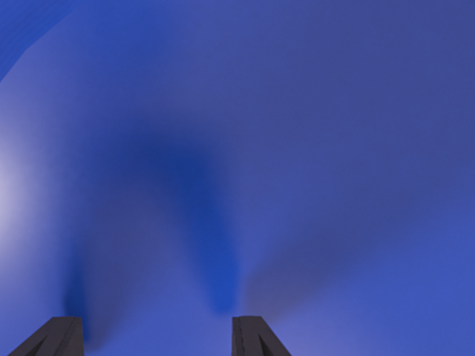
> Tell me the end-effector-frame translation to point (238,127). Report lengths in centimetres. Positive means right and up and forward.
(1.9, 5.1, 0.6)
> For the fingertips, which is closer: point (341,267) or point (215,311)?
point (215,311)
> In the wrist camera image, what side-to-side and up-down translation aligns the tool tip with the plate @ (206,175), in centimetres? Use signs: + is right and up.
(1.1, 4.0)
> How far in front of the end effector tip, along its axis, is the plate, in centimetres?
0.6
